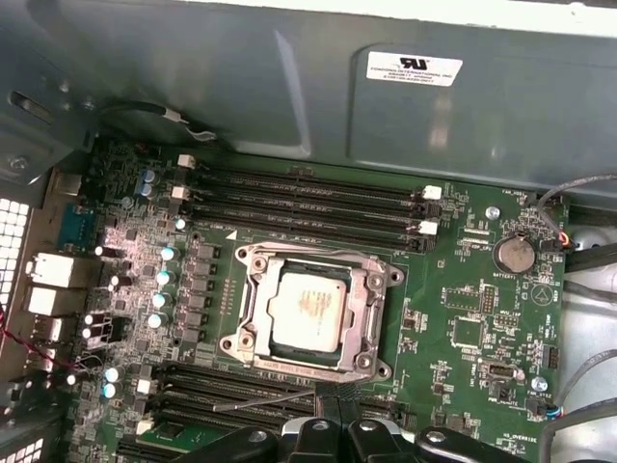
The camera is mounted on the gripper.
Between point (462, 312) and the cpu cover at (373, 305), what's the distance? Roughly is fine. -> I get 5 cm.
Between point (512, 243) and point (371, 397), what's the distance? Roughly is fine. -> I get 12 cm.
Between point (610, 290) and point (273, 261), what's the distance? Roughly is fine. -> I get 21 cm.
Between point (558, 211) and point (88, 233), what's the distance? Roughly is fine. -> I get 29 cm.
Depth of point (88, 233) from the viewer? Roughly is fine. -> 24 cm or so.
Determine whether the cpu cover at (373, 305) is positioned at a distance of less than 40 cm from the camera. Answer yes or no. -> Yes.
